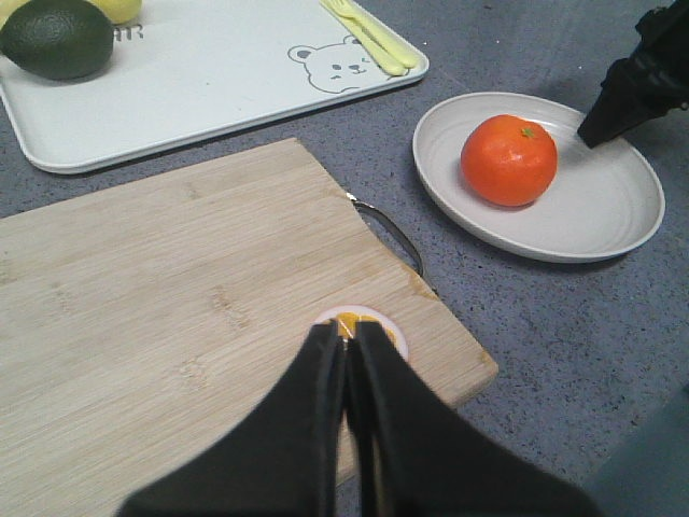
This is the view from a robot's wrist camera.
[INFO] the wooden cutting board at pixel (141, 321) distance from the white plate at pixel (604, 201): 36.7 cm
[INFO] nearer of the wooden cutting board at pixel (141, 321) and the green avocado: The wooden cutting board
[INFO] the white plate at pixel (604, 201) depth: 44.1 cm
